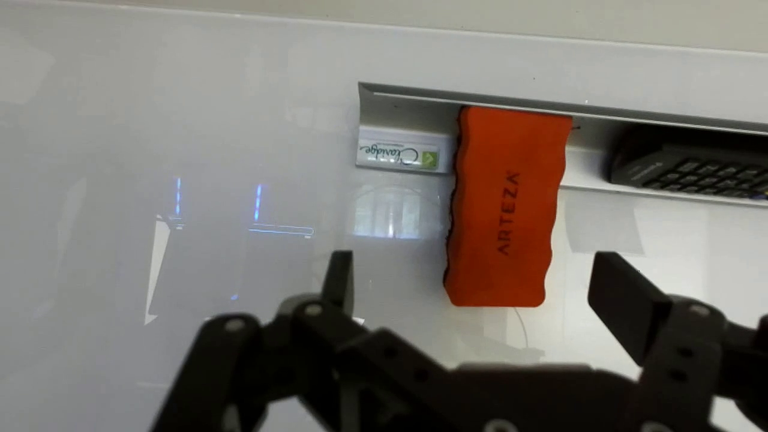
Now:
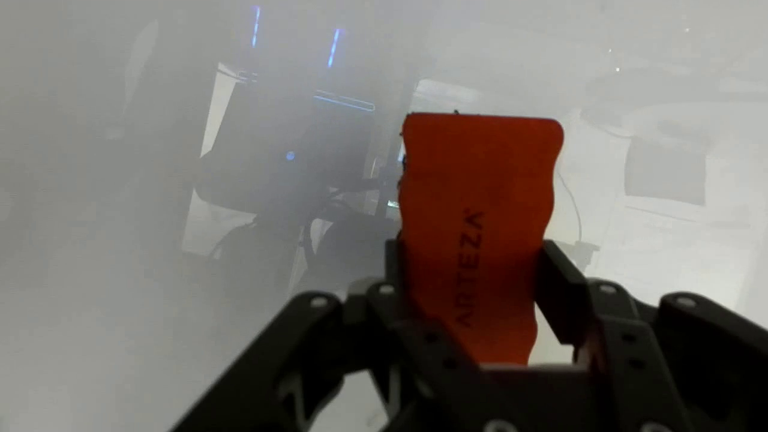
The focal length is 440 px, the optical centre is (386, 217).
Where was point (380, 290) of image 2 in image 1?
on the gripper
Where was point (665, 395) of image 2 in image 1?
on the gripper
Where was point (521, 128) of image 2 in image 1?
moved
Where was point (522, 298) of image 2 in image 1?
moved
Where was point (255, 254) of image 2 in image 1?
out of view
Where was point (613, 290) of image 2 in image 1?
on the gripper
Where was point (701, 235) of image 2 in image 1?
out of view
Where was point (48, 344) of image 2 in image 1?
out of view
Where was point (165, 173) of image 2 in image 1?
out of view
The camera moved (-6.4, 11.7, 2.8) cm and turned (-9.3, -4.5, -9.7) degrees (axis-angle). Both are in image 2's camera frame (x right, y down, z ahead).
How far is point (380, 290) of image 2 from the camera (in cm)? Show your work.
Match in image 1: it moves with the camera, so can't triangulate
Depth by eye ≈ 12.4 cm
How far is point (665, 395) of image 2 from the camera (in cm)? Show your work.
Match in image 1: it moves with the camera, so can't triangulate
Depth by eye ≈ 7.7 cm
